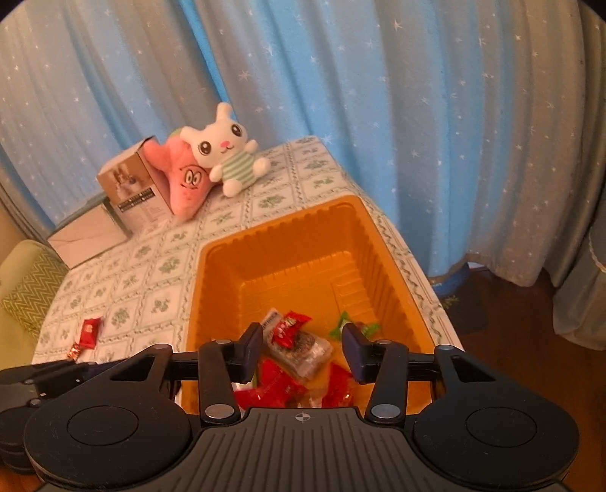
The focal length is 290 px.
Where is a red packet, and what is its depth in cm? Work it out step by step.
Position in the image: (287, 328)
Opposite edges: (279, 344), (299, 313)
Apparent size = sqrt((299 - 279)^2 + (344 - 313)^2) = 37 px
True size: about 3.7 cm
Distance from the camera = focal length * true size / apparent size = 290 * 3.7 / 37 = 29.0 cm
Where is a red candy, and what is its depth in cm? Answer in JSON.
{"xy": [339, 395], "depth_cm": 22.7}
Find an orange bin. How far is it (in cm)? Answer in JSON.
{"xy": [320, 262], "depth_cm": 37.3}
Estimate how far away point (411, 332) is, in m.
0.202
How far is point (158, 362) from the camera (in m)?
0.075
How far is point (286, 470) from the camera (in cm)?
4.1
